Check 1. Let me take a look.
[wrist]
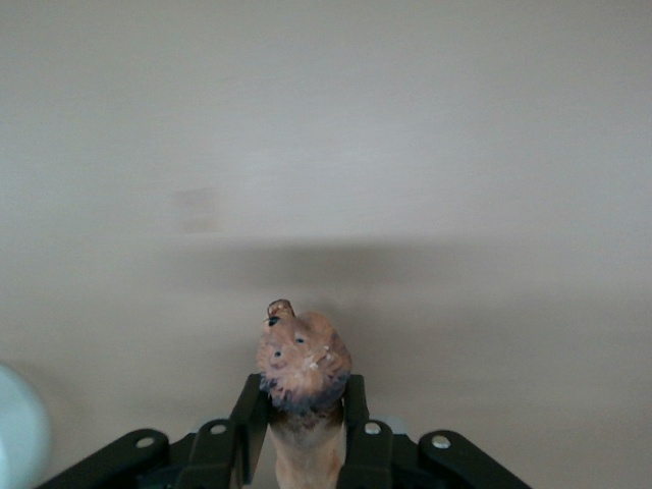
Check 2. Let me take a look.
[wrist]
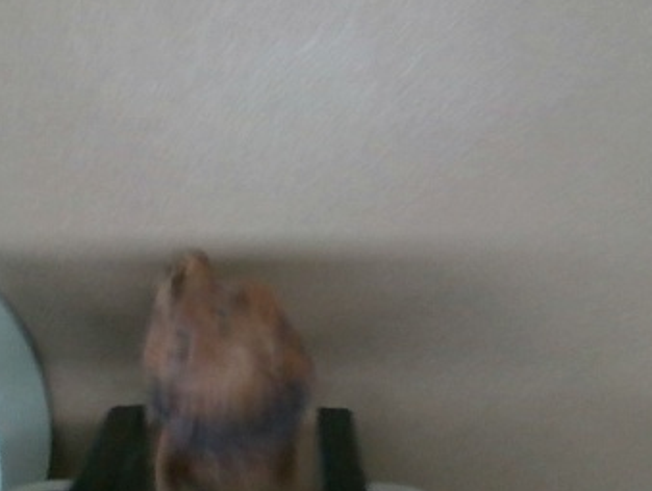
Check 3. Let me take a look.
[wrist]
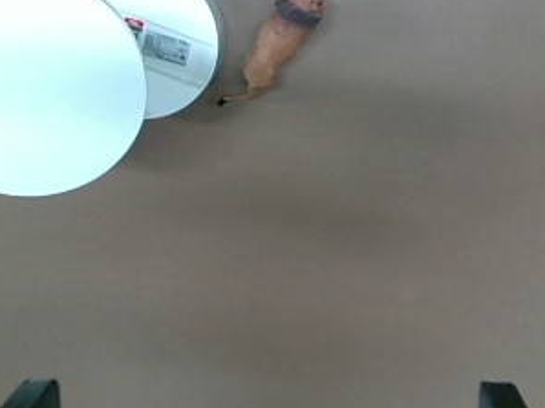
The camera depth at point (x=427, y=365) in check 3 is 653 mm.
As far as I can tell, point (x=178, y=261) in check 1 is 268 mm from the camera.
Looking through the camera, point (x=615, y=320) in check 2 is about 217 mm away.
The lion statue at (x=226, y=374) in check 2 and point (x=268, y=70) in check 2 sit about 92 mm from each other.
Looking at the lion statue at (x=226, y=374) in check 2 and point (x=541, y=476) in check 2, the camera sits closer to the lion statue at (x=226, y=374) in check 2.
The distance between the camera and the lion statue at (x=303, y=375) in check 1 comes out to 144 mm.
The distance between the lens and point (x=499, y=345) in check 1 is 271 mm.
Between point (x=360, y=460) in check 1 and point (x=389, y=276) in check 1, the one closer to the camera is point (x=360, y=460) in check 1.
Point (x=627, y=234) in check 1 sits 259 mm from the camera.
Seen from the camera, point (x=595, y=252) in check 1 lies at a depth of 261 mm.
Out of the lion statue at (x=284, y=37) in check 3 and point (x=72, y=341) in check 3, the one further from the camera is point (x=72, y=341) in check 3.
